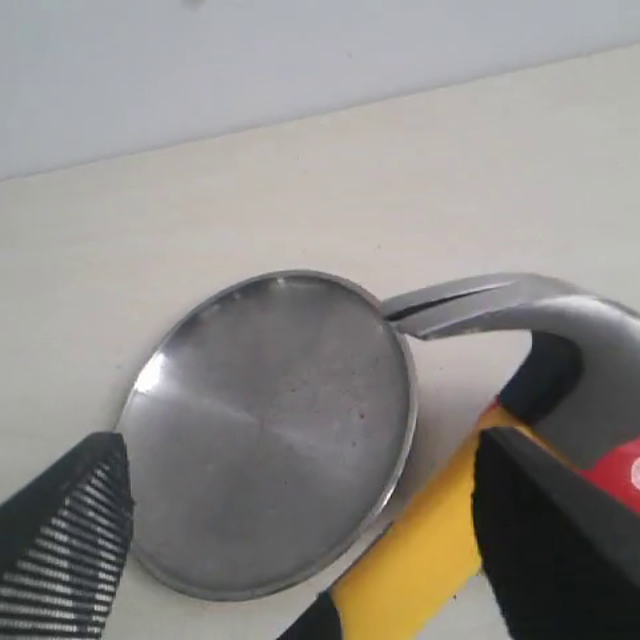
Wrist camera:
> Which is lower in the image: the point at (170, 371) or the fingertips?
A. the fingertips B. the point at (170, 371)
A. the fingertips
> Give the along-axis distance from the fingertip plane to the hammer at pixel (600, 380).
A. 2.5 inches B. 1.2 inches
A. 2.5 inches
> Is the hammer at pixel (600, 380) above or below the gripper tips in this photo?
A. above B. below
A. above
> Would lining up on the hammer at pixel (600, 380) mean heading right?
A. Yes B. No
A. Yes
